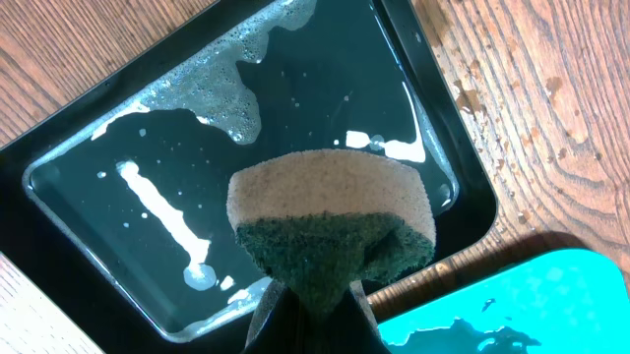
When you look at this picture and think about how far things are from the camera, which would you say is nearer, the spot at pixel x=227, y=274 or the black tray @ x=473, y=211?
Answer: the black tray @ x=473, y=211
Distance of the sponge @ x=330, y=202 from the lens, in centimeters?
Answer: about 6.9 centimeters
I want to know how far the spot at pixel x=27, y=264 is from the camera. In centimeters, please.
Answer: about 19.4 centimeters
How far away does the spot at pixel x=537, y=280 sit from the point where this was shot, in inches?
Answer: about 9.6 inches
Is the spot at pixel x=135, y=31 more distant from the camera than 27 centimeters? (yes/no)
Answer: no
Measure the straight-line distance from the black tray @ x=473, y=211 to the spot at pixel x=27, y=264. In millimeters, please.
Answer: about 281 millimeters
